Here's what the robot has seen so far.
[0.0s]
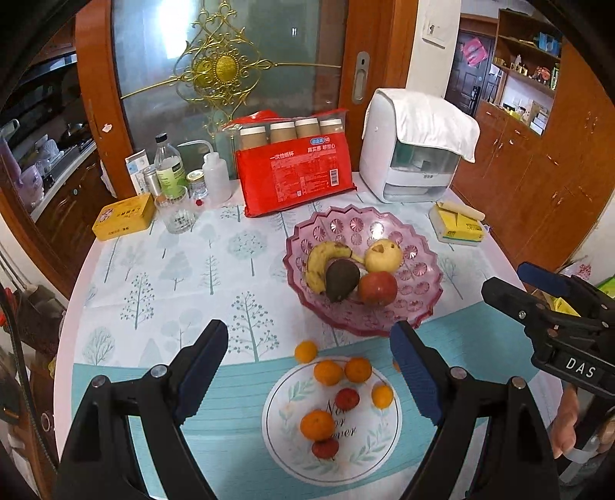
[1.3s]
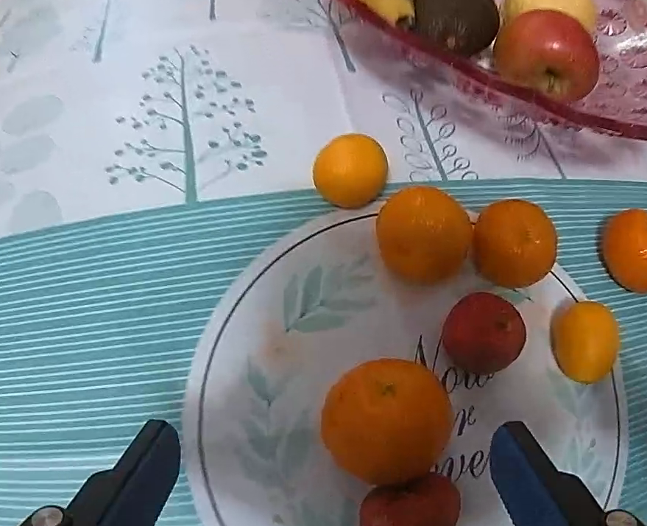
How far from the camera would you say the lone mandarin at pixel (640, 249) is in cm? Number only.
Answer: 18.5
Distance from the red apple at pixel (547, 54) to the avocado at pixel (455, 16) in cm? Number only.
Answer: 5.6
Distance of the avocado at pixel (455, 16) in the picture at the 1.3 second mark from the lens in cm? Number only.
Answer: 22.1
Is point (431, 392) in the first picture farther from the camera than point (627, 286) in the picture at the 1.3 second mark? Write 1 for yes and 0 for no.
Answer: 0
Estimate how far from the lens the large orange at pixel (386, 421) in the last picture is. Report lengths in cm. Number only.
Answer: 13.6
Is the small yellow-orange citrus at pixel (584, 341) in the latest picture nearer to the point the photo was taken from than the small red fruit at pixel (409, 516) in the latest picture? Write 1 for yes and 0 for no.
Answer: 0
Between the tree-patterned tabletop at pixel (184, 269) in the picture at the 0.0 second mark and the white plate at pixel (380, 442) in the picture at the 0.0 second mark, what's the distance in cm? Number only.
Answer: 46.4
